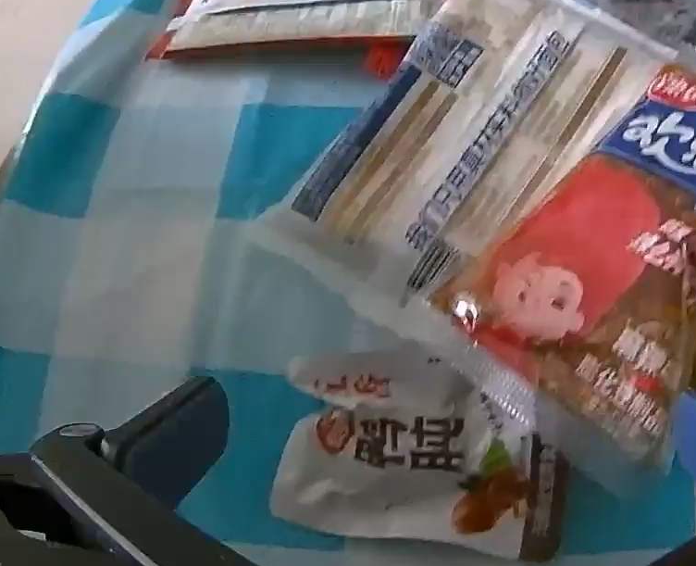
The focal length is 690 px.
The point at (587,188) is at a depth of 19.6 centimeters.
Looking through the camera, the point at (186,69) is about 28.9 centimeters away.
Straight-line distance, the point at (186,69) to the point at (595,19): 17.3 centimeters.
Of the two, the point at (564,231) and the point at (312,105), the farther is the point at (312,105).
The 3D distance between the point at (7,244) and the point at (362,134) comes to 14.7 centimeters.
